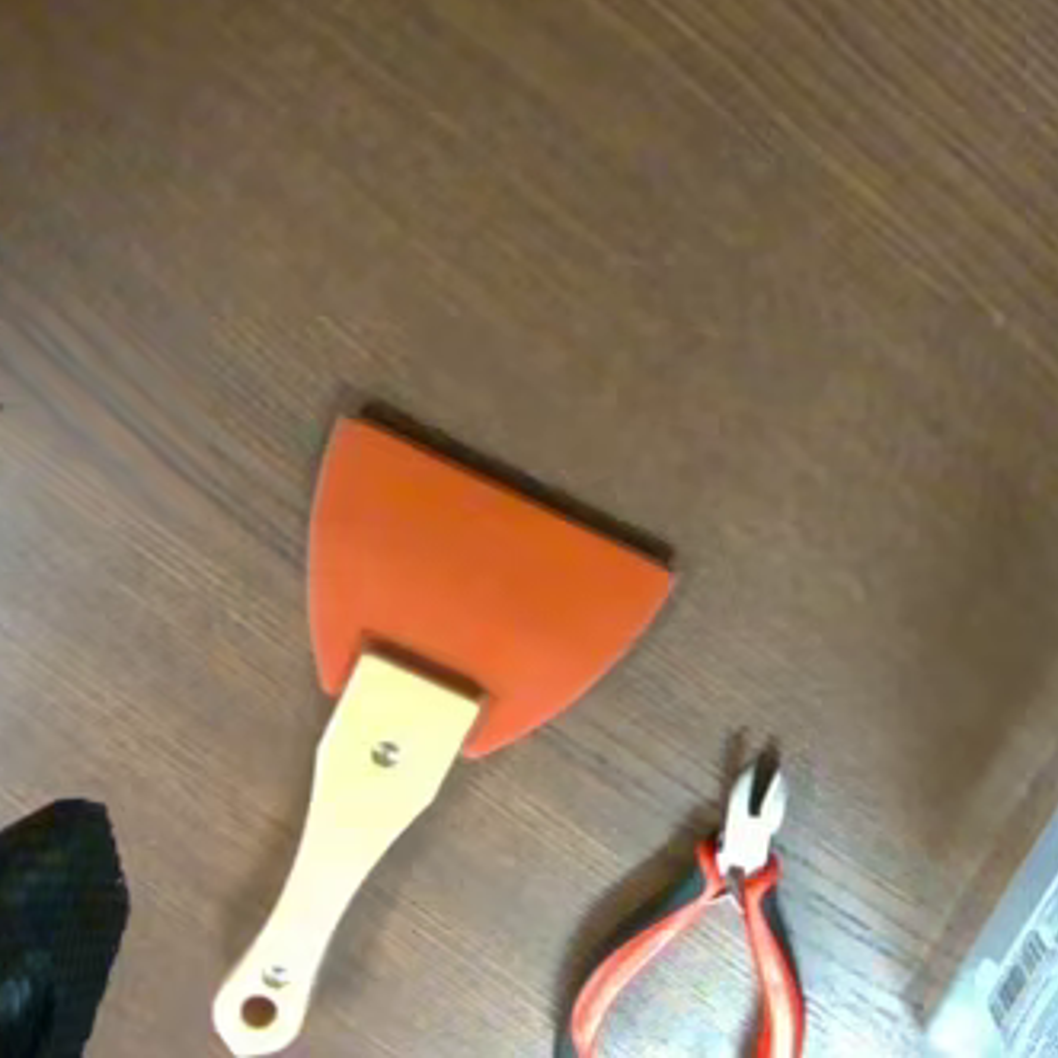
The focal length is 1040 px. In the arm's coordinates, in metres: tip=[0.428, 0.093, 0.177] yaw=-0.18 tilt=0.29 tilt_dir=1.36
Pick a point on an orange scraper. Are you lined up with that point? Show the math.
Orange scraper: at (484, 599)
Where the gripper would land: (611, 495)
Error right in the image ≈ -0.034 m
Error up in the image ≈ -0.027 m
Image right, in the arm's axes = (cos(yaw), sin(yaw)) = (cos(-0.18), sin(-0.18)) = (0.984, -0.179)
Image up, in the arm's axes = (-sin(yaw), cos(yaw)) = (0.179, 0.984)
Move = error right × image right + error up × image up = -0.034 × (0.984, -0.179) + (-0.027) × (0.179, 0.984) = (-0.038, -0.020) m
Goal = tip + move = (0.428, 0.093) + (-0.038, -0.020) = (0.390, 0.073) m
Length of the move = √((-0.038)² + (-0.020)²) = 0.043 m
Lined up (within 0.02 m)? 0.043 ≥ 0.02, so no
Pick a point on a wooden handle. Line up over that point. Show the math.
Wooden handle: at (401, 723)
Where the gripper would land: (611, 495)
Error right in the image ≈ -0.055 m
Error up in the image ≈ -0.060 m
Image right, in the arm's axes = (cos(yaw), sin(yaw)) = (cos(-0.18), sin(-0.18)) = (0.984, -0.179)
Image up, in the arm's axes = (-sin(yaw), cos(yaw)) = (0.179, 0.984)
Move = error right × image right + error up × image up = -0.055 × (0.984, -0.179) + (-0.060) × (0.179, 0.984) = (-0.065, -0.049) m
Goal = tip + move = (0.428, 0.093) + (-0.065, -0.049) = (0.363, 0.044) m
Length of the move = √((-0.065)² + (-0.049)²) = 0.081 m
Lined up before moving (within 0.02 m)? 0.081 ≥ 0.02, so no
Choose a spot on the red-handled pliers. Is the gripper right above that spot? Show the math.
Red-handled pliers: at (733, 877)
Where the gripper would land: (611, 495)
Error right in the image ≈ 0.035 m
Error up in the image ≈ -0.109 m
Image right, in the arm's axes = (cos(yaw), sin(yaw)) = (cos(-0.18), sin(-0.18)) = (0.984, -0.179)
Image up, in the arm's axes = (-sin(yaw), cos(yaw)) = (0.179, 0.984)
Move = error right × image right + error up × image up = 0.035 × (0.984, -0.179) + (-0.109) × (0.179, 0.984) = (0.015, -0.114) m
Goal = tip + move = (0.428, 0.093) + (0.015, -0.114) = (0.443, -0.021) m
Length of the move = √(0.015² + (-0.114)²) = 0.115 m
Lined up (within 0.02 m)? 0.115 ≥ 0.02, so no
